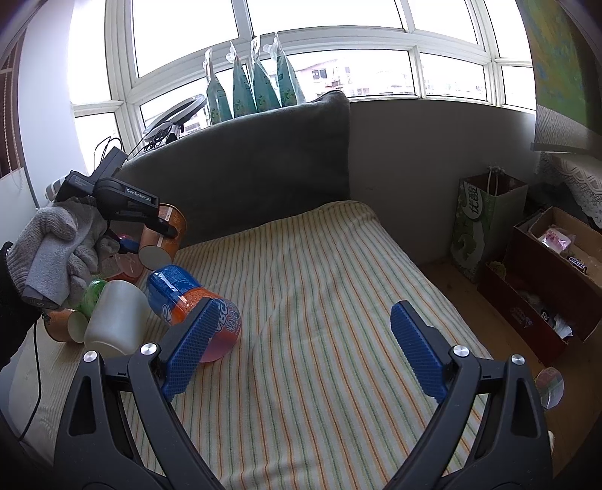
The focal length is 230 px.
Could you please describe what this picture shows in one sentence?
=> A gripper with blue pads reaches over a striped sheet, with cans and other containers gathered on the left, a gloved hand holding a dark device beside them, and a wide curved window behind.
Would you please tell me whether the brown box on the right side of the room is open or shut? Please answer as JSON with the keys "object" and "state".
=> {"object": "brown box on the right", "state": "open"}
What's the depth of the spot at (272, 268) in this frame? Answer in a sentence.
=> In camera coordinates, the spot at (272, 268) has a depth of 29.0 centimeters.
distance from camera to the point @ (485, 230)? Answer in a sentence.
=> The camera sees the point @ (485, 230) at a depth of 40.8 centimeters.
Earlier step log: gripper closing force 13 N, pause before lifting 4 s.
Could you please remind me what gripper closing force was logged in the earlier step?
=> It was 13 N.
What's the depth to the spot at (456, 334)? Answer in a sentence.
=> The spot at (456, 334) has a depth from the camera of 15.3 centimeters.
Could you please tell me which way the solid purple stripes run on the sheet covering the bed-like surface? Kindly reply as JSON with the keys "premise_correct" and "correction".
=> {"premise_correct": false, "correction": "The stripes on the sheet are not purple; they are thin orange and green lines on a pale background."}
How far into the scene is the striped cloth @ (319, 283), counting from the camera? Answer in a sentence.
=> The camera sees the striped cloth @ (319, 283) at a depth of 25.3 centimeters.
